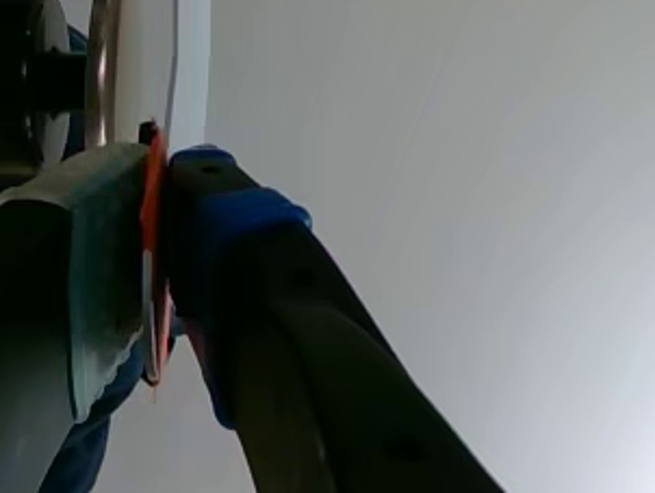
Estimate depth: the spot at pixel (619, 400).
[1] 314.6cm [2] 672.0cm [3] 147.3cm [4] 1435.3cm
[3] 147.3cm

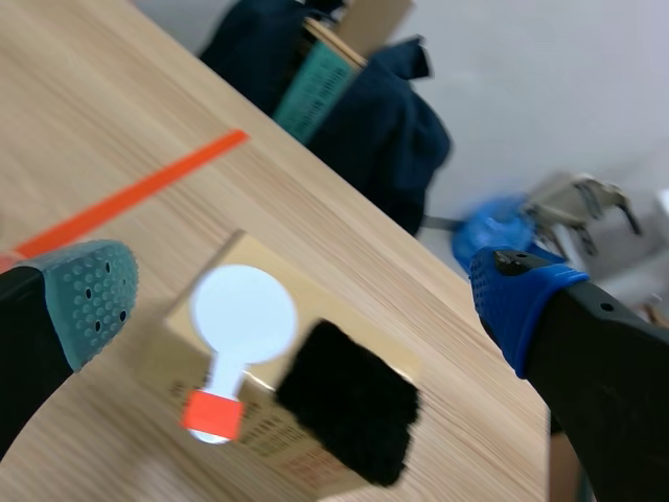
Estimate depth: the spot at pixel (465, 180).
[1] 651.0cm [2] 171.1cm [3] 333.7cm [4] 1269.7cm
[2] 171.1cm

